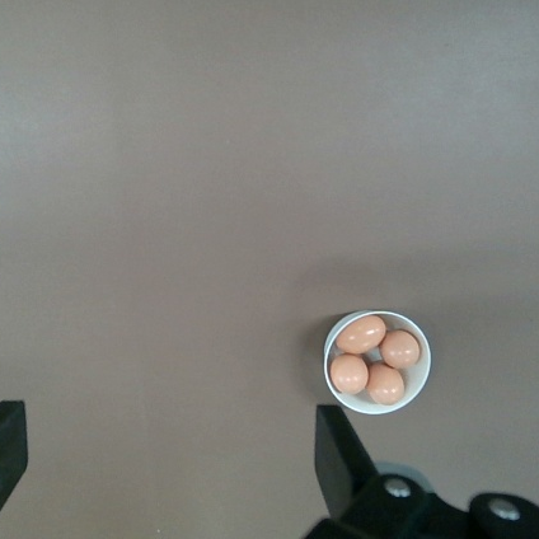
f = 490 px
Input: What does the egg @ (347, 370) measure across in cm? Digits only.
Output: 4.0
Input: Depth to the white bowl, please. In cm, please. Digits only.
Output: 55.0
